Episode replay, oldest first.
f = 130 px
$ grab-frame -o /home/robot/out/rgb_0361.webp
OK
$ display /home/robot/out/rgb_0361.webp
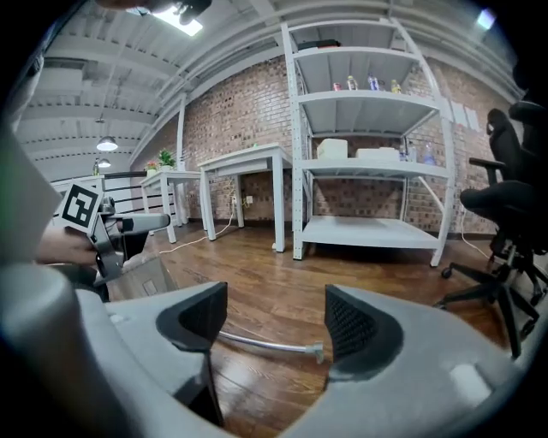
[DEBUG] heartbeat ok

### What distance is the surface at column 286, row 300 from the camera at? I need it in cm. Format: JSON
{"answer_cm": 48.9}

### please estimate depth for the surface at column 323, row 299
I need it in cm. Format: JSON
{"answer_cm": 47.8}

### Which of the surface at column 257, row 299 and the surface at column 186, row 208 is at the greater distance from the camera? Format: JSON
{"answer": "surface at column 186, row 208"}

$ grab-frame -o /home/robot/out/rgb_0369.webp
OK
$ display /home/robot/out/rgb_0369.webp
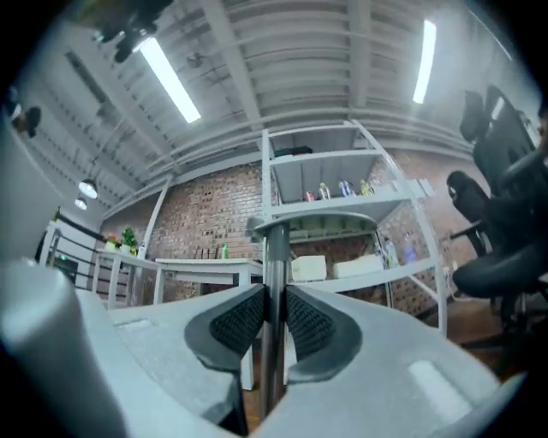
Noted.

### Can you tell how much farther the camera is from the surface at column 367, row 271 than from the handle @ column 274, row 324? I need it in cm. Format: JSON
{"answer_cm": 47.7}

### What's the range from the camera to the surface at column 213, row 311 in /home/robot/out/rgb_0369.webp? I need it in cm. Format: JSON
{"answer_cm": 5.9}

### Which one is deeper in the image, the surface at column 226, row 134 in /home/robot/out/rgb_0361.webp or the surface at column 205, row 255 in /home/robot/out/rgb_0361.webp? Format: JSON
{"answer": "surface at column 226, row 134 in /home/robot/out/rgb_0361.webp"}

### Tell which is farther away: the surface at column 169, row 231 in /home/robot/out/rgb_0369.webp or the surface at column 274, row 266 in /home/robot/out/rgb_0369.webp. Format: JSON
{"answer": "surface at column 169, row 231 in /home/robot/out/rgb_0369.webp"}

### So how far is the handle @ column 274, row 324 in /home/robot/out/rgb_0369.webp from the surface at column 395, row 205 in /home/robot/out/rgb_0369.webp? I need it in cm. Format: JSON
{"answer_cm": 102.4}

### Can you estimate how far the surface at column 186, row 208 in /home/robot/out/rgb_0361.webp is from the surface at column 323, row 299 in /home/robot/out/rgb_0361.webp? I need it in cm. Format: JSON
{"answer_cm": 253.2}

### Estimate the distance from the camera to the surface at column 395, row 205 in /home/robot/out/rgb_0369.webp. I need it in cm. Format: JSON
{"answer_cm": 69.5}

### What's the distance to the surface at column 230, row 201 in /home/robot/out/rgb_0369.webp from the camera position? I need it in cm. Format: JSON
{"answer_cm": 166.2}

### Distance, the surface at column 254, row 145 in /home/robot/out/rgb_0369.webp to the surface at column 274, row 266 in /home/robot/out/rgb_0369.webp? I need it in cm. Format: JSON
{"answer_cm": 251.6}

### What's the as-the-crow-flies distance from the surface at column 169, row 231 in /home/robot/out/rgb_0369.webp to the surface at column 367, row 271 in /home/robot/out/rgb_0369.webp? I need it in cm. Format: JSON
{"answer_cm": 238.0}

